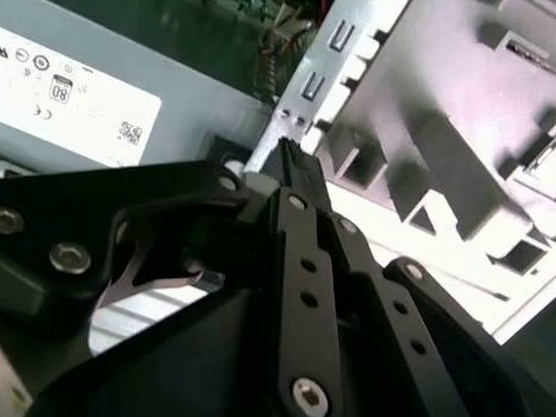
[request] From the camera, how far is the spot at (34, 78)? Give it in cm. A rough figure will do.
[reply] Approx. 20cm
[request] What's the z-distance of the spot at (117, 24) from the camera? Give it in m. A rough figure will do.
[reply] Approx. 0.20m
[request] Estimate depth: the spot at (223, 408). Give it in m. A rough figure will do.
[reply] Approx. 0.07m
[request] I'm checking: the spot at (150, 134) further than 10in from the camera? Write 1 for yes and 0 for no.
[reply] 0
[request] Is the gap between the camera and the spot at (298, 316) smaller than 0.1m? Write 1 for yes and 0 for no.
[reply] 1
